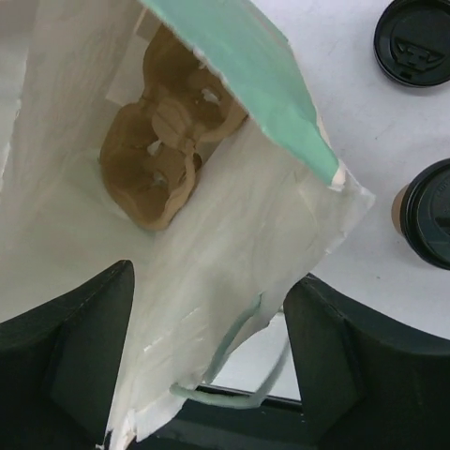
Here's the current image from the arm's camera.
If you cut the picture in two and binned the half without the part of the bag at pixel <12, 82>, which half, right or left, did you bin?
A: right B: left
A

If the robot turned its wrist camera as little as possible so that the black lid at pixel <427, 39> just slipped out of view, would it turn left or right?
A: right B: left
B

